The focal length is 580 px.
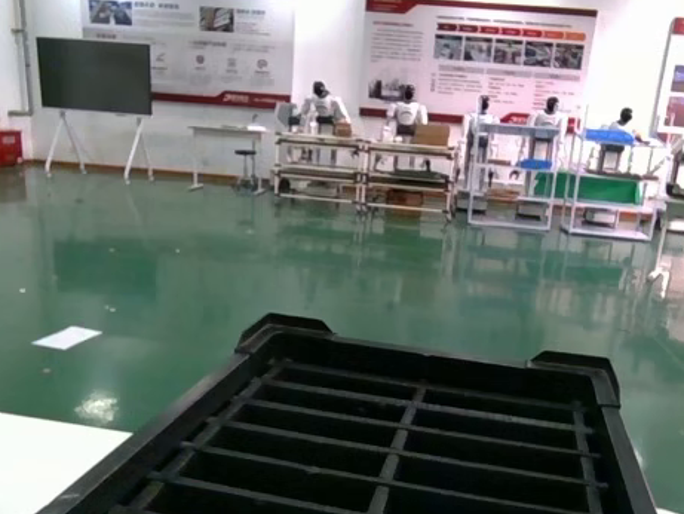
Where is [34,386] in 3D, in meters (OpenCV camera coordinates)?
(-1.190, 0.508, 2.335)

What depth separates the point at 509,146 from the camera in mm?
6276

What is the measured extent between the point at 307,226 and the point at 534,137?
252.4cm

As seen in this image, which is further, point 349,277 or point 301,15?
point 301,15

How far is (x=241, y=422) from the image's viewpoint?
43.7cm

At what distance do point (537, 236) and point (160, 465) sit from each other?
227.14 inches

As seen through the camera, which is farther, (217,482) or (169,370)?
(169,370)

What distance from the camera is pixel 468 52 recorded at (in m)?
6.434

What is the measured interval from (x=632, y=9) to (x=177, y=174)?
5.496 m

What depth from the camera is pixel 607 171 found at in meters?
5.760

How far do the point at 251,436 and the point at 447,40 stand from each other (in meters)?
6.592

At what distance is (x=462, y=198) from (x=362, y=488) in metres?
6.190

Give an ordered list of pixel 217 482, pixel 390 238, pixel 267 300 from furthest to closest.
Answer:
pixel 390 238
pixel 267 300
pixel 217 482

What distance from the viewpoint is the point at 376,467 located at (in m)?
0.407

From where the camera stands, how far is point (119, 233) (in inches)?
192.90

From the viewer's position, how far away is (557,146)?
5.862 m

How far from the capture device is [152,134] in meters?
7.216

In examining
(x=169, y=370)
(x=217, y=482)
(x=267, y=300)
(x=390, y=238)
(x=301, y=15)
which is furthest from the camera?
(x=301, y=15)

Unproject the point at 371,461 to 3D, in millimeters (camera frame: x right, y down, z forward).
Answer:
(21, 146, 408)

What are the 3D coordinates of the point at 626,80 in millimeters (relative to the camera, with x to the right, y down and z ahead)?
(3101, -1921, 6177)

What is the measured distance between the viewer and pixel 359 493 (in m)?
0.376

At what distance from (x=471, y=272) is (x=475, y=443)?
13.341 feet

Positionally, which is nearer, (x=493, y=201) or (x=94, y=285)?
(x=94, y=285)
